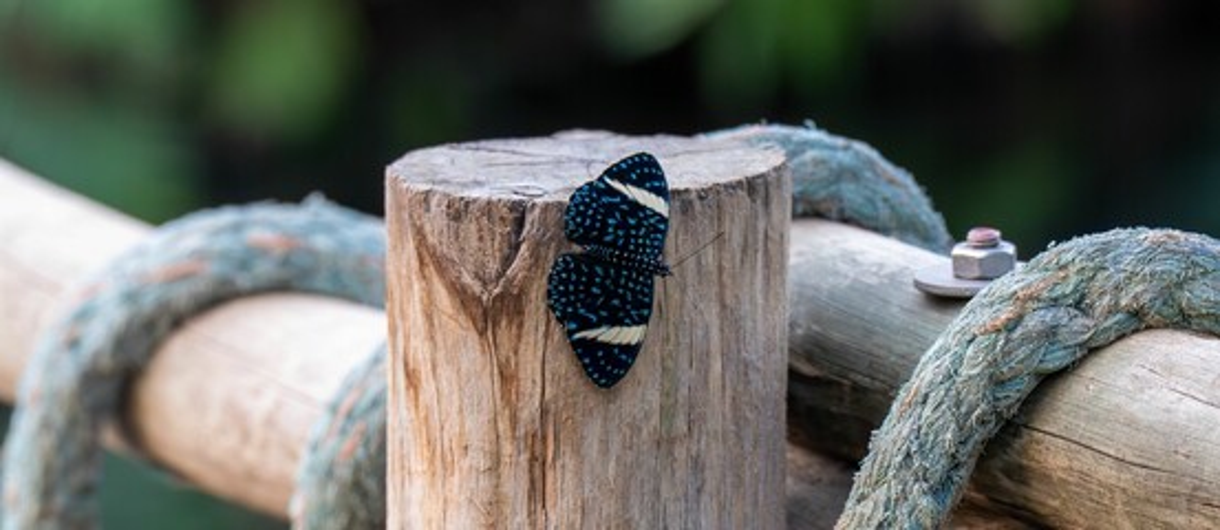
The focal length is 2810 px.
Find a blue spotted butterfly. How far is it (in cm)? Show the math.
Location: (612, 266)
Opposite edges: (594, 383), (632, 155)
Span in pixels = sqrt((632 - 594)^2 + (383 - 155)^2) = 231 px
True span: about 6.8 cm
Depth = focal length * true span / span in pixels = 2810 * 6.8 / 231 = 82.7 cm
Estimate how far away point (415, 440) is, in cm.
87.5
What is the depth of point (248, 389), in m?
1.171
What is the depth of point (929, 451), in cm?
82.7
